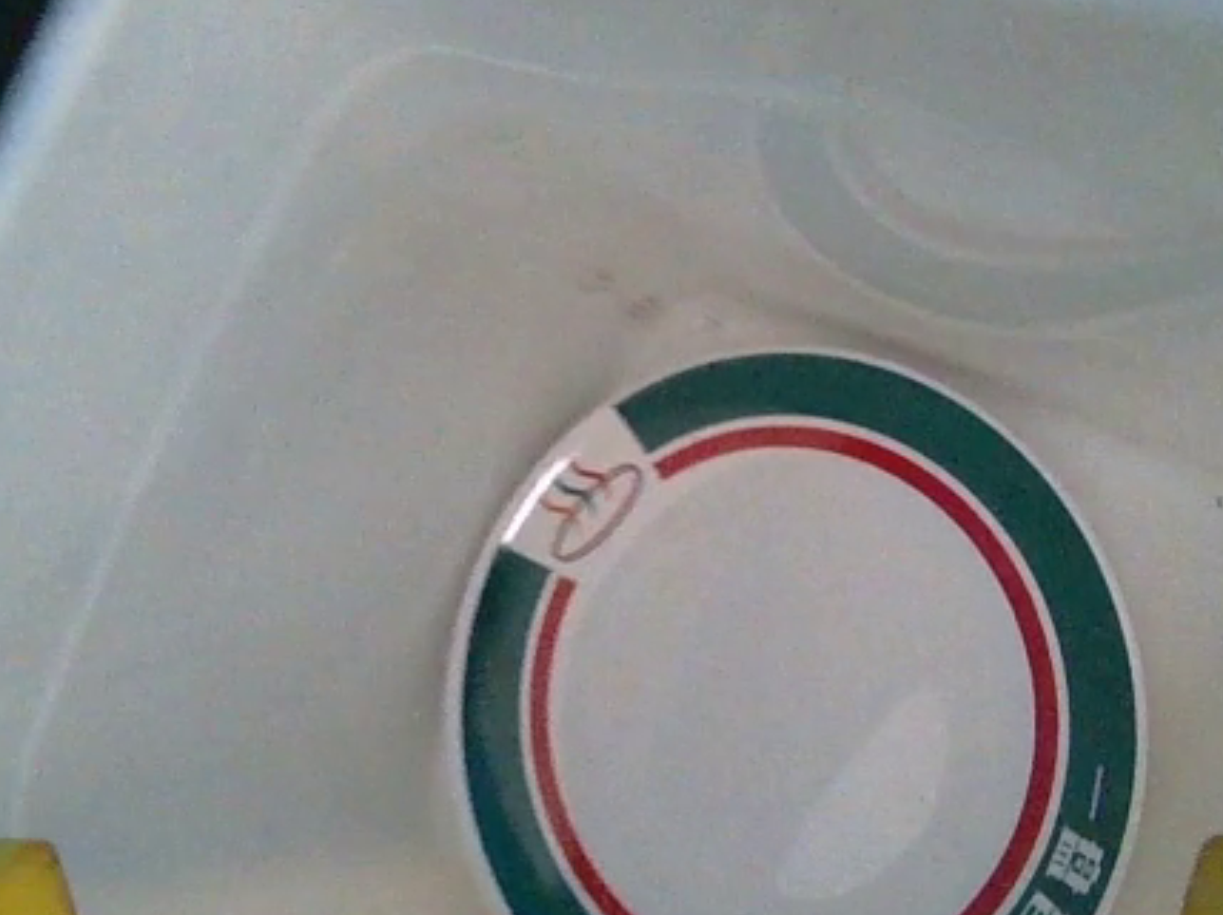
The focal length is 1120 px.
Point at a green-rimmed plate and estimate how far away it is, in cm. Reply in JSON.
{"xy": [796, 699], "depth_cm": 27.6}
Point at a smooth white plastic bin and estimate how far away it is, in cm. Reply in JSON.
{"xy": [417, 132], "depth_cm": 23.2}
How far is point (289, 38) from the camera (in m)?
0.204
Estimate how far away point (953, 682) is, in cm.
25.9
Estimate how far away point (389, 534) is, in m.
0.289
